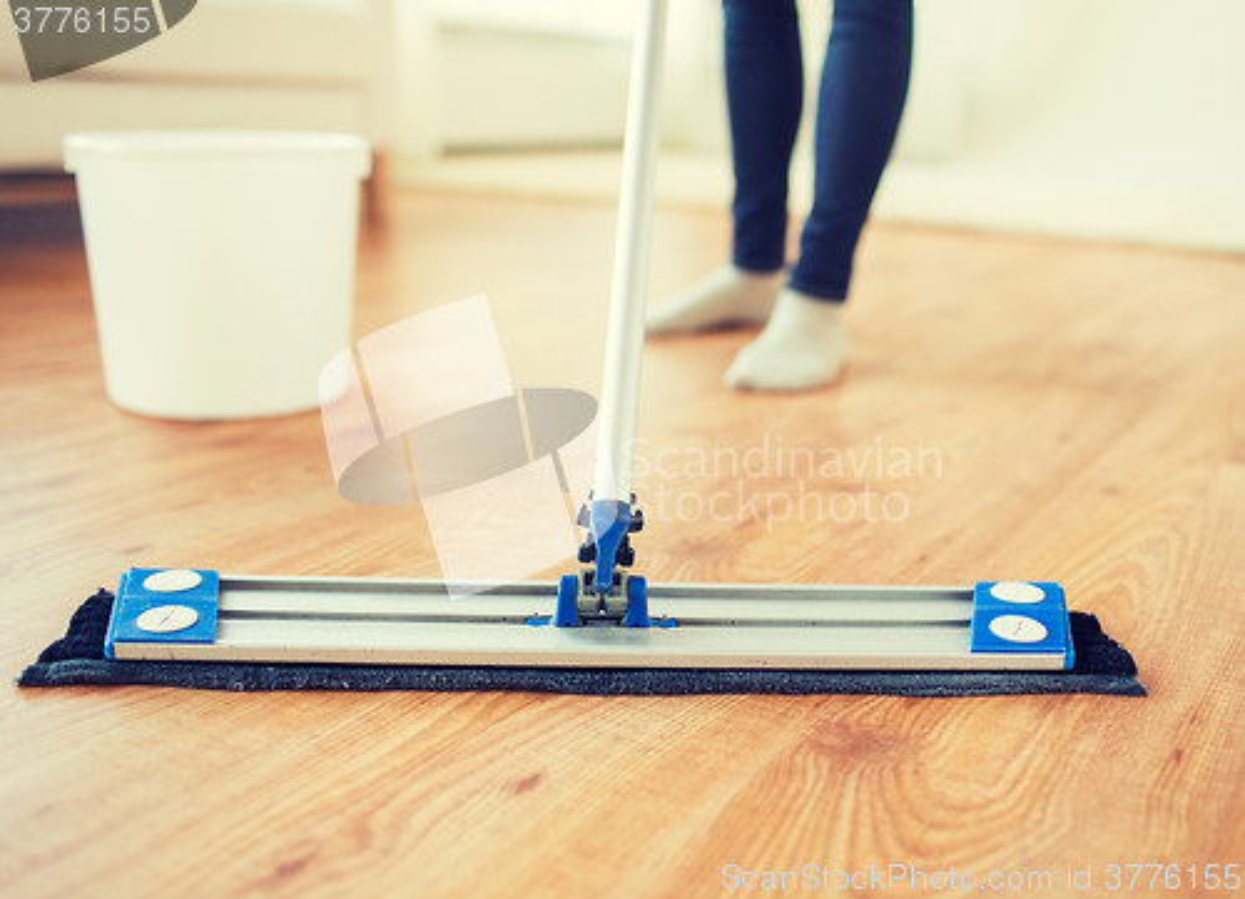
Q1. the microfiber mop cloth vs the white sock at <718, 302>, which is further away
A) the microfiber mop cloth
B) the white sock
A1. B

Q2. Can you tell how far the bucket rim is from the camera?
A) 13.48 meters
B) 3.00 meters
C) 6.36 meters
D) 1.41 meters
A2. D

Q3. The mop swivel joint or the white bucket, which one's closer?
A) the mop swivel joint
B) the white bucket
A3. A

